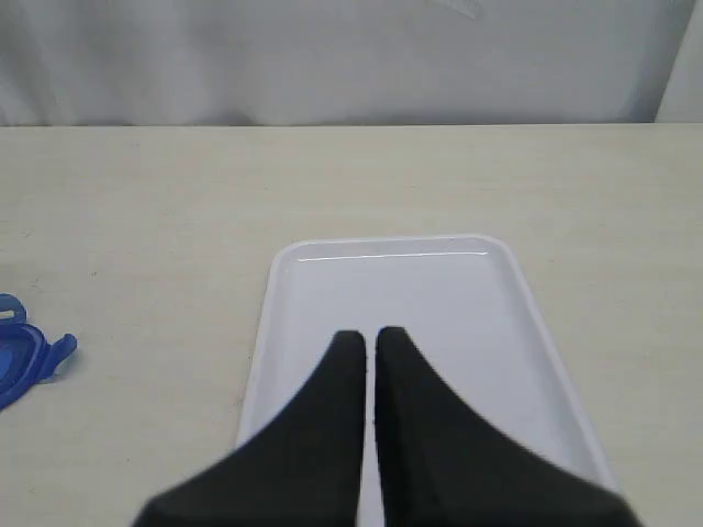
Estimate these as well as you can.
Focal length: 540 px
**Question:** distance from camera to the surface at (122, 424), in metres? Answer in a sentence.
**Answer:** The distance between the lens and the surface at (122, 424) is 0.325 m.

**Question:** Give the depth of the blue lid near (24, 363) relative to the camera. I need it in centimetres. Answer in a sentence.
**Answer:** The distance from the camera to the blue lid near (24, 363) is 35.5 cm.

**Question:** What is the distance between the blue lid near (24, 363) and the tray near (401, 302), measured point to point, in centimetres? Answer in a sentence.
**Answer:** In the real scene, the blue lid near (24, 363) and the tray near (401, 302) are separated by 25.6 cm, point to point.

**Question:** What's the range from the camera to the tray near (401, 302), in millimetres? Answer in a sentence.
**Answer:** From the lens, the tray near (401, 302) is about 400 mm away.

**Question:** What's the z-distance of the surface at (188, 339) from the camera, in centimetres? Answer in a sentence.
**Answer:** Looking through the camera, the surface at (188, 339) is about 38.1 cm away.

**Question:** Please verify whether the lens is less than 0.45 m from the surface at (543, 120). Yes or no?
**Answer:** no

